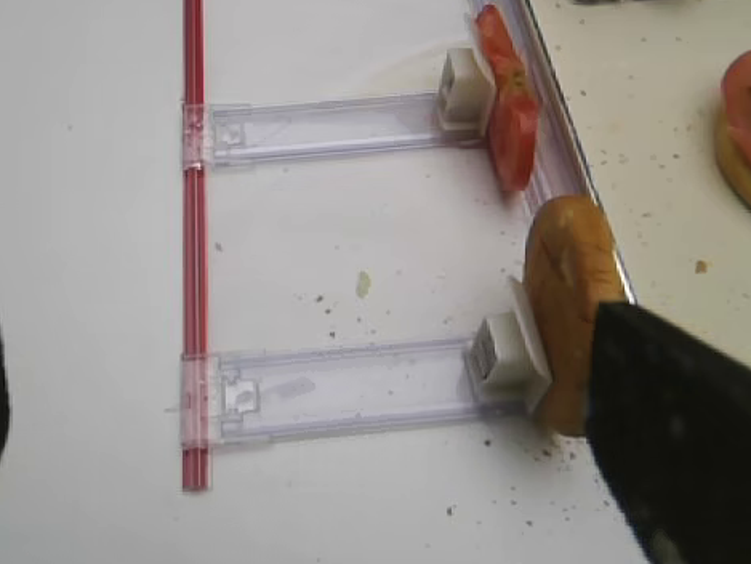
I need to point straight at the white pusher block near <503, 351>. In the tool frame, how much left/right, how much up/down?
right by 7.9 cm, down by 9.7 cm
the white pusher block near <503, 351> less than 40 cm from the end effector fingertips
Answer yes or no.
yes
